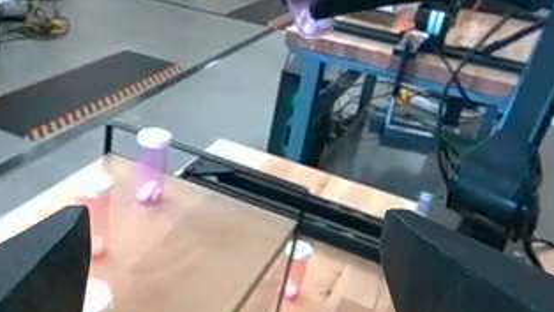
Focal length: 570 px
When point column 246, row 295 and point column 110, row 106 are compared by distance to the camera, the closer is point column 246, row 295.
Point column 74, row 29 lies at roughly 410 cm from the camera.
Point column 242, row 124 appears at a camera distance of 308 cm.
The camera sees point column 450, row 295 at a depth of 9 cm.
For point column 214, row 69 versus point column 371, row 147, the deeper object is point column 214, row 69.
